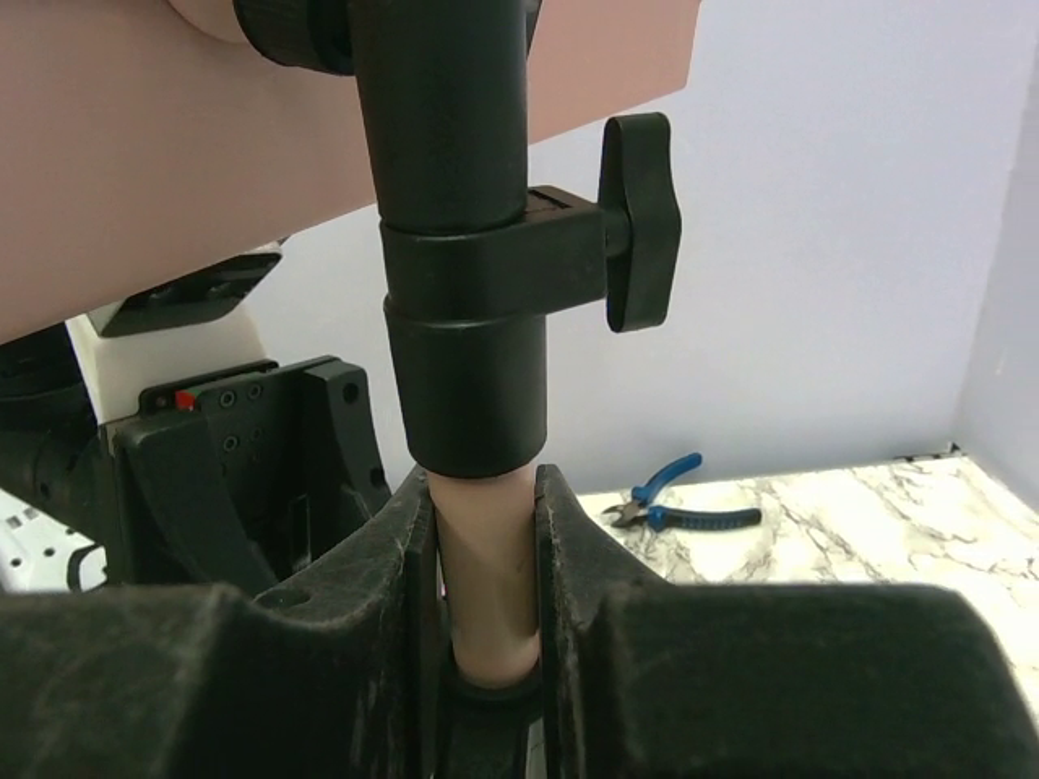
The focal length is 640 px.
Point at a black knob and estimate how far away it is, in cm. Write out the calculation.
Pixel: (637, 187)
Edges: (632, 115), (649, 327)
Span in pixels = sqrt((649 - 632)^2 + (327 - 115)^2) = 213 px
Actual span ≈ 3.8 cm
Distance from the camera = focal length * actual span / span in pixels = 640 * 3.8 / 213 = 11.4 cm
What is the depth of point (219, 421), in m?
0.193
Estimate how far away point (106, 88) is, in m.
0.099
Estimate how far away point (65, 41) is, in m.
0.094
